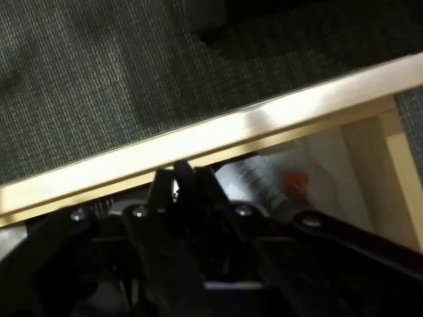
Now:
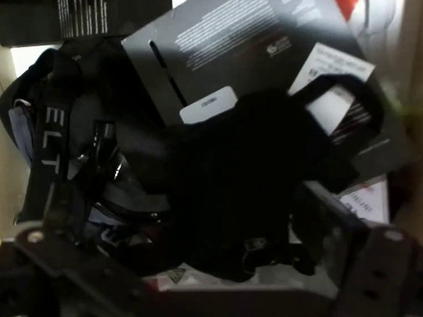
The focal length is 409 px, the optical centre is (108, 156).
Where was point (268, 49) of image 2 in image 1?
hidden
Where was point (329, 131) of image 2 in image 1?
hidden
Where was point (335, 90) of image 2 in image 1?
hidden
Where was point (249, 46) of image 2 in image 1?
hidden
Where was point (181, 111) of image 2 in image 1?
hidden
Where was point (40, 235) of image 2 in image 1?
on the gripper
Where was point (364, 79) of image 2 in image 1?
hidden
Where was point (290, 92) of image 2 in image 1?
hidden
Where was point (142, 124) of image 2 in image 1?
hidden
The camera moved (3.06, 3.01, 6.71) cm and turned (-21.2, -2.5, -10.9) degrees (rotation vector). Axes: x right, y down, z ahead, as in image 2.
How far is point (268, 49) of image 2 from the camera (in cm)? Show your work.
Match in image 1: hidden, so can't triangulate
Depth by eye: about 25.8 cm
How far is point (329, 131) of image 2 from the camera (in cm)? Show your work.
Match in image 1: hidden, so can't triangulate
Depth by eye: about 24.8 cm
